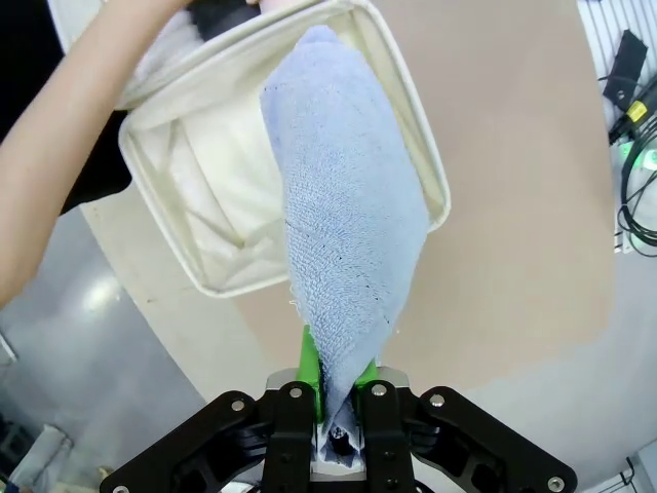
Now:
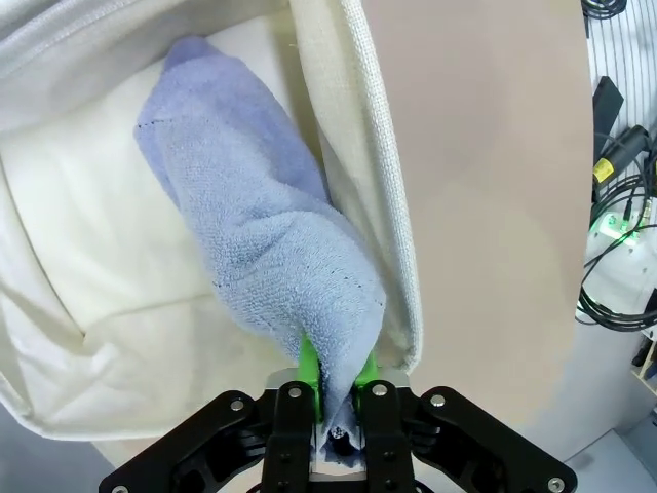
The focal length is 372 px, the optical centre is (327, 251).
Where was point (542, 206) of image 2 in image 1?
[561, 136]
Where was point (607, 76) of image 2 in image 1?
[628, 29]
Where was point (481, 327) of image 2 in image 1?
[529, 233]
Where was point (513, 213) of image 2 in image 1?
[538, 141]
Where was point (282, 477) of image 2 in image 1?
on the gripper
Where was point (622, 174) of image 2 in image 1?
[655, 113]
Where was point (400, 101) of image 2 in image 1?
[440, 71]
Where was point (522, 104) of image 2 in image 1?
[528, 62]
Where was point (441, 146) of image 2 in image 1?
[473, 97]
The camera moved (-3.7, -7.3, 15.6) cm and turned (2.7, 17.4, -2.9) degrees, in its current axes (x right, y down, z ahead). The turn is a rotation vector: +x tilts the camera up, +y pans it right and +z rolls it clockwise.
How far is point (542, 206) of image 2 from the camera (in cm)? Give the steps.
In image 1: (561, 136)
Lens distortion: too large to triangulate
Estimated depth ≈ 32.7 cm
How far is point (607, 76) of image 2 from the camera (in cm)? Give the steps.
In image 1: (628, 29)
Lens distortion: too large to triangulate
Estimated depth ≈ 42.3 cm
